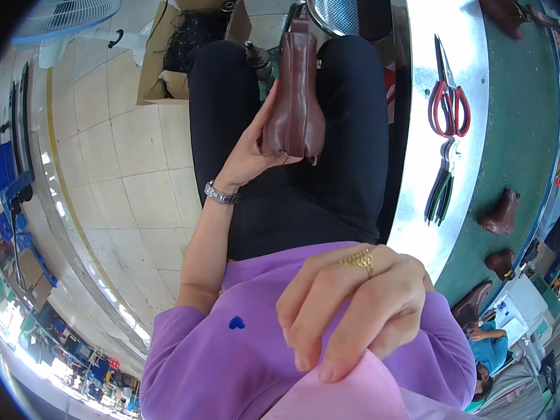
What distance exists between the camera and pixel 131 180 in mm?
1124

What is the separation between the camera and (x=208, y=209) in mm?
320

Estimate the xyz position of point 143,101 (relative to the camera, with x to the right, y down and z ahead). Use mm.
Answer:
(-506, -395, 594)

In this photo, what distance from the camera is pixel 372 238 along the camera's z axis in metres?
0.391

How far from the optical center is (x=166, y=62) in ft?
1.949

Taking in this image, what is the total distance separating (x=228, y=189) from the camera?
0.309m

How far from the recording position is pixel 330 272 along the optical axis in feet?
0.315

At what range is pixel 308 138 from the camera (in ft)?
0.652

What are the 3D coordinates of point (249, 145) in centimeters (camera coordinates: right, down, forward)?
(-4.1, -8.7, 27.9)

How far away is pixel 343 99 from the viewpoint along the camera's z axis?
0.914 feet

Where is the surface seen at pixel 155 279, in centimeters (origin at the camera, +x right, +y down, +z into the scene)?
(-108.3, 58.9, 156.4)

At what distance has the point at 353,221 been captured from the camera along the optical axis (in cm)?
35.3
